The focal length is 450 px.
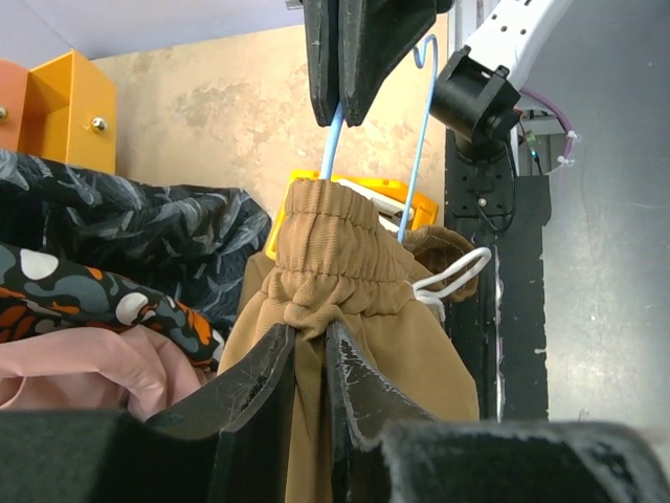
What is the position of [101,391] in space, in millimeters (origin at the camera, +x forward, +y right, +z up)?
(397, -209, -125)

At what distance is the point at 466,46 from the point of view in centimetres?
45.4

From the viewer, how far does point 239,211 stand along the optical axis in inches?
24.53

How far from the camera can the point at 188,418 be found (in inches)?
2.79

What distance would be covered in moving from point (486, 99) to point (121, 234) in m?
0.396

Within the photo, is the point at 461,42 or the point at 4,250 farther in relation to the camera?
the point at 461,42

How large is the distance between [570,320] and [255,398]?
0.487 meters

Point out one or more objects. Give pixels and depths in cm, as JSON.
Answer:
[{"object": "shorts", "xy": [345, 263], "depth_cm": 15.2}]

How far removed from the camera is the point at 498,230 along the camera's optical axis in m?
0.531

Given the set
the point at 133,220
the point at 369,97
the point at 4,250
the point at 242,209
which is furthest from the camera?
the point at 242,209

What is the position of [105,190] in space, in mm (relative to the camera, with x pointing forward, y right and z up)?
(425, -218, 58)

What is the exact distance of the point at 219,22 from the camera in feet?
2.606

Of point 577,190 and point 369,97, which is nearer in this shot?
point 369,97

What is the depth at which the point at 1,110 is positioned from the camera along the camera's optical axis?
1.828 ft

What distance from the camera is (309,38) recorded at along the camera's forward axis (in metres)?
0.149

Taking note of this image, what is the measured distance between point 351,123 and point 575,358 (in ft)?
1.428

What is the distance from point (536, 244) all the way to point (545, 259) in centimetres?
2.0

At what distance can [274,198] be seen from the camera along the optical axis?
65.5 cm
